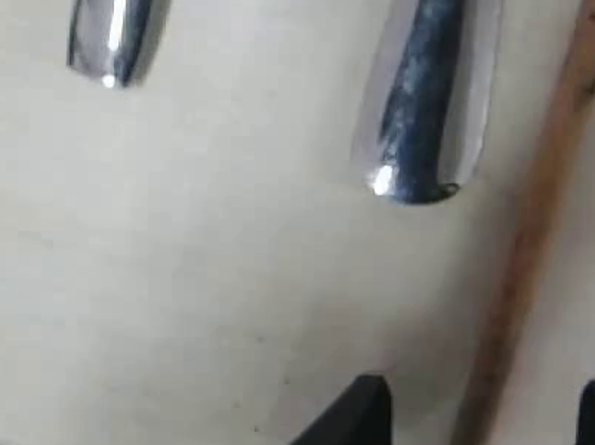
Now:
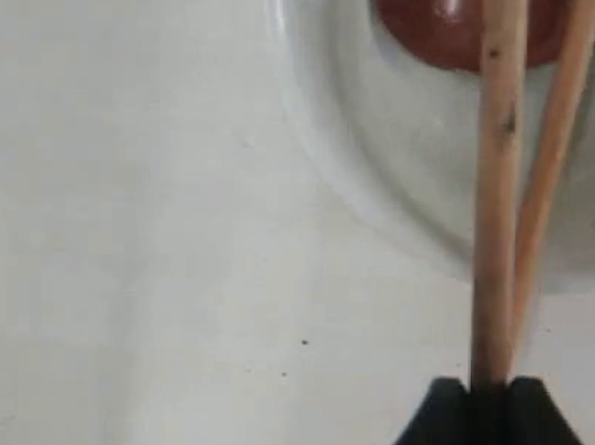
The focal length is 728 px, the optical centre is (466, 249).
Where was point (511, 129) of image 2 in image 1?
moved
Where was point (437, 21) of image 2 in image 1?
out of view
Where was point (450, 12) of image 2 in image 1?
out of view
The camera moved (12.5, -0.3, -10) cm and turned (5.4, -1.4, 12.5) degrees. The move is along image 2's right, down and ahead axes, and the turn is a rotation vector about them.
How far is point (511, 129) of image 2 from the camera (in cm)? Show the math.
Match in image 1: it moved, so can't triangulate
Estimated depth ≈ 10.4 cm
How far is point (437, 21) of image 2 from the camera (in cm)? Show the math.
Match in image 1: out of view, so can't triangulate
Estimated depth ≈ 18.4 cm
